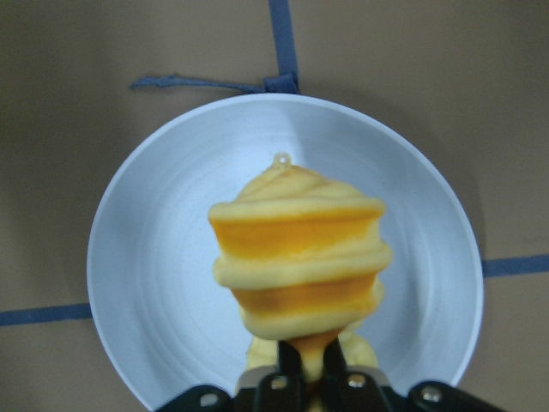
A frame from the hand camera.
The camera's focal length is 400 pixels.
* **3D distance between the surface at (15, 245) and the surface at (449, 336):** 10.1 in.
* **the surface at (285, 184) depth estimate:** 5.4 in.
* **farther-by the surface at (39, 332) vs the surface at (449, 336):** 2.2 in.
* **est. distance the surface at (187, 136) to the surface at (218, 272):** 3.3 in.
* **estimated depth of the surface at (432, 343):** 8.1 in.
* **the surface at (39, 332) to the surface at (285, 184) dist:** 8.4 in.
